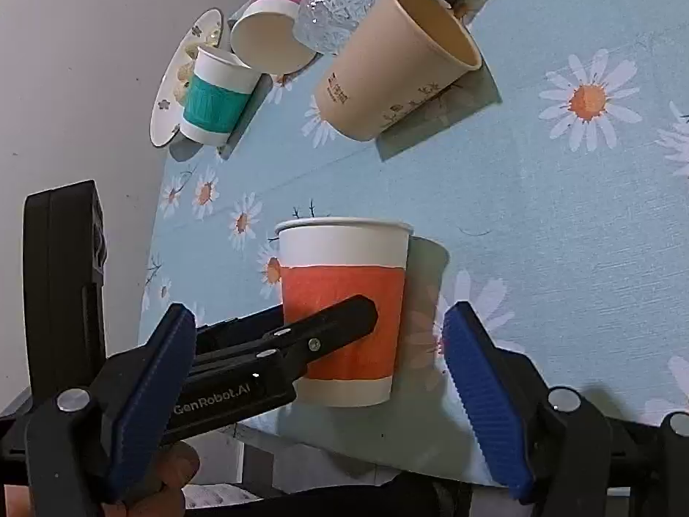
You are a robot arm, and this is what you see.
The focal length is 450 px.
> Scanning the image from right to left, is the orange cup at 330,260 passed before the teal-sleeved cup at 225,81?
Yes
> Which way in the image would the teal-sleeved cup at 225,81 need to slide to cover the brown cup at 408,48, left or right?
Right
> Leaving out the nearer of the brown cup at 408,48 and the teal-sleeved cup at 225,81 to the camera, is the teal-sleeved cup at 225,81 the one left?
Yes
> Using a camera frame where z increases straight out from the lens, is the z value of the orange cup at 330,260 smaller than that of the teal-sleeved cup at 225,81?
Yes
